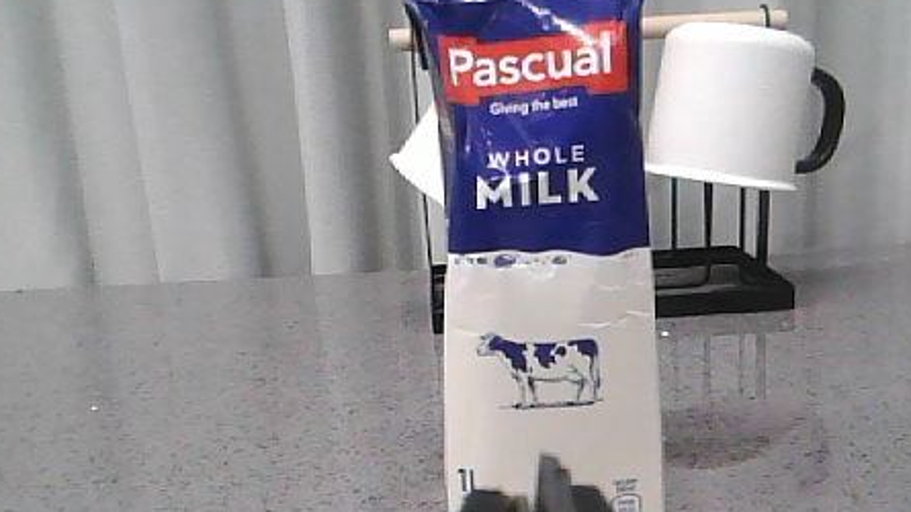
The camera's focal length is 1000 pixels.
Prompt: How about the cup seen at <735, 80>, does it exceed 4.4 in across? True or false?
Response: False.

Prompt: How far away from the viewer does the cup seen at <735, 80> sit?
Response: Its depth is about 559 mm.

